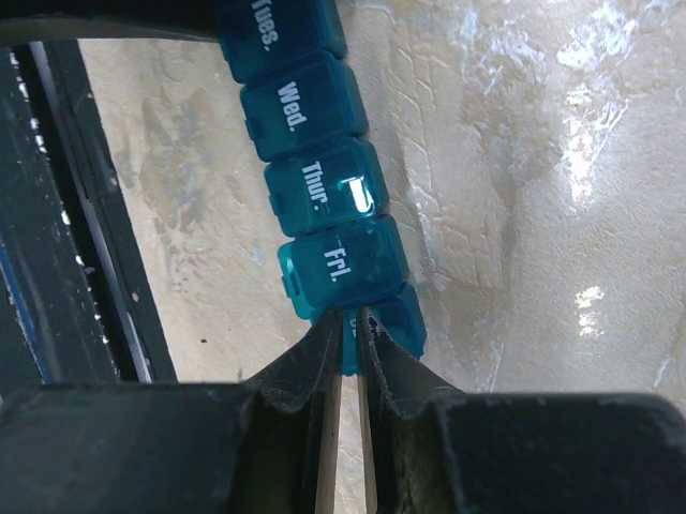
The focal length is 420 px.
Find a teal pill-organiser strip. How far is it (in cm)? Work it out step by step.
Pixel: (344, 261)
Endpoints: (270, 192), (377, 163)
Apparent span = √((377 - 270)² + (192 - 163)²) = 111 px
Physical span ≈ 4.0 cm
Depth = focal length · physical span / apparent span = 420 · 4.0 / 111 = 15.1 cm
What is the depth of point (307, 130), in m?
0.14
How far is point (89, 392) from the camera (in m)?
0.04
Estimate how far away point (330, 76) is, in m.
0.14
